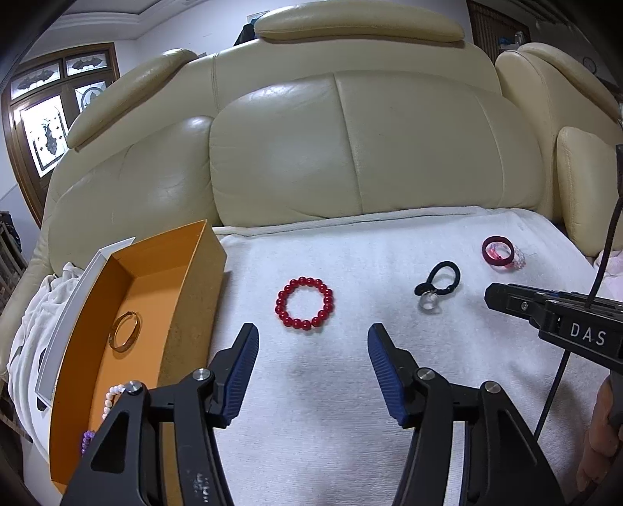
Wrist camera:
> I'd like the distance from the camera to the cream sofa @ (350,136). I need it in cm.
30.2cm or so.
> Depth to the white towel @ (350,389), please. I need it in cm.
16.5cm from the camera.
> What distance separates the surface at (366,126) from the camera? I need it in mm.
Its depth is about 297mm.
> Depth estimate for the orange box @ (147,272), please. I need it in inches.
Looks like 12.1in.
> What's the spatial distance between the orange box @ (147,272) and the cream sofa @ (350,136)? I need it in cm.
Around 36.4cm.
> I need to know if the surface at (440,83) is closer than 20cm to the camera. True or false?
false
